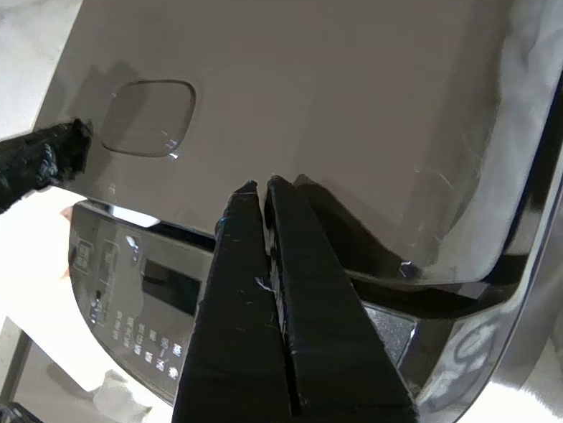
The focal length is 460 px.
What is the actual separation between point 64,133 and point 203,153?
7.7 centimetres

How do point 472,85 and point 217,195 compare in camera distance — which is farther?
point 217,195

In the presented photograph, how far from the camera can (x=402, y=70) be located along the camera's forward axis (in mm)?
134

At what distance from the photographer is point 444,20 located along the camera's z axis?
13.2 cm

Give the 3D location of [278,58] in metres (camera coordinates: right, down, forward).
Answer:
(-0.002, -0.054, 0.164)

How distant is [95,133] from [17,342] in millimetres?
710

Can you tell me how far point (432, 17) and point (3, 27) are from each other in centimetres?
72.4

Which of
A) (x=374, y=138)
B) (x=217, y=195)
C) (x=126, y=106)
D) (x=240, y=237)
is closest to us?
(x=240, y=237)

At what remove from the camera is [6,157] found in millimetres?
197

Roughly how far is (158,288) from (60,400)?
755mm

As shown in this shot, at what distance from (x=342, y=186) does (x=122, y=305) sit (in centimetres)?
15.0

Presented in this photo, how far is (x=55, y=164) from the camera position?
204mm

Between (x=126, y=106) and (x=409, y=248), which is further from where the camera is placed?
(x=126, y=106)

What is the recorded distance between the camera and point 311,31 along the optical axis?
0.518 ft

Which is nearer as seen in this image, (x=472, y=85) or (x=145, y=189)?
(x=472, y=85)

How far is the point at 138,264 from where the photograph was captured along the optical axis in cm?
22.6

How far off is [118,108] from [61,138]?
0.101 ft

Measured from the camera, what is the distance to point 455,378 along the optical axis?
0.161 meters

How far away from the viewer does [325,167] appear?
14.2cm

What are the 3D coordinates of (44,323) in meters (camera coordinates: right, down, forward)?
(-0.350, 0.165, 0.636)

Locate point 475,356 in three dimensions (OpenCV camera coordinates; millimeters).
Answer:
(64, 49, 161)

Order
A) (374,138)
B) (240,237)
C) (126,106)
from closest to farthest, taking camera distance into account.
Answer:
1. (240,237)
2. (374,138)
3. (126,106)

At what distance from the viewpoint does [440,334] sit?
0.149 metres
